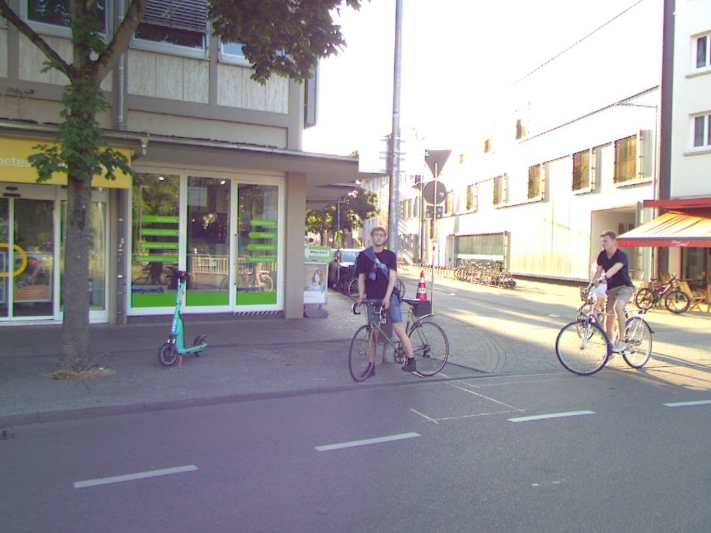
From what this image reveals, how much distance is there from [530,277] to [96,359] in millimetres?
32845

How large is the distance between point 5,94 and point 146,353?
17.9ft

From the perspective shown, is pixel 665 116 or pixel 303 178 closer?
pixel 303 178

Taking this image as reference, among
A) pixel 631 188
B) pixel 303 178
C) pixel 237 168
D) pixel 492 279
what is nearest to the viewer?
pixel 237 168

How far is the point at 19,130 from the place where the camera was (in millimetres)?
9917

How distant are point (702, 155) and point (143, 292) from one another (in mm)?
21024

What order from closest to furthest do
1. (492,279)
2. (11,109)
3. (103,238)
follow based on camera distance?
1. (11,109)
2. (103,238)
3. (492,279)

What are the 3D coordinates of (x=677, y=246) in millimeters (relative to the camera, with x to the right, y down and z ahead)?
(12142, -735, 25555)

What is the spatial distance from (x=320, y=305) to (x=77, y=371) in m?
9.39

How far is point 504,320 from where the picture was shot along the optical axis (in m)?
15.9

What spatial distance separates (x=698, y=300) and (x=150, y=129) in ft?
55.4

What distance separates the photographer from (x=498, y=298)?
81.6 feet

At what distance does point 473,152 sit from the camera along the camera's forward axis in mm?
49257

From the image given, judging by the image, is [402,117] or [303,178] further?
[303,178]

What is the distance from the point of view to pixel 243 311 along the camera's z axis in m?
13.7

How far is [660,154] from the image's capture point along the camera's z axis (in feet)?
85.4

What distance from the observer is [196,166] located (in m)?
13.1

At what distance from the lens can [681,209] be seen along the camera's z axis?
24.8 meters

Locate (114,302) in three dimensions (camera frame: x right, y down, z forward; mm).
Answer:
(-4488, 641, 12269)

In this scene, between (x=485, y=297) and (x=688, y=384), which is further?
(x=485, y=297)

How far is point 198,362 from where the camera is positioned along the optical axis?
8983 millimetres

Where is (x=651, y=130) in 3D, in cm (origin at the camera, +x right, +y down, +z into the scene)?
(1182, -523, 2698)

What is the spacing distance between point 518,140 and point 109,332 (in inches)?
1324
